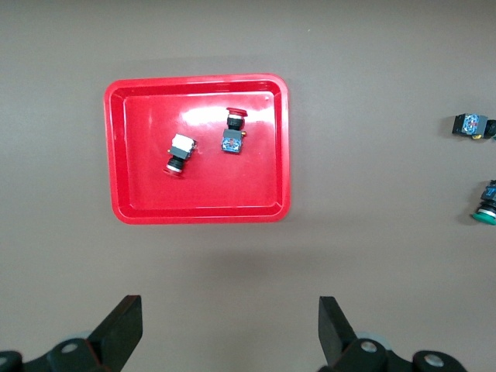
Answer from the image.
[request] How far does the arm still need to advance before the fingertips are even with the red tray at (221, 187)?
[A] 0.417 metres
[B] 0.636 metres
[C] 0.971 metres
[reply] [A] 0.417 metres
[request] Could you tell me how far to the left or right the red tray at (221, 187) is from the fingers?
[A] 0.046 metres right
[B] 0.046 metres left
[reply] [B] 0.046 metres left
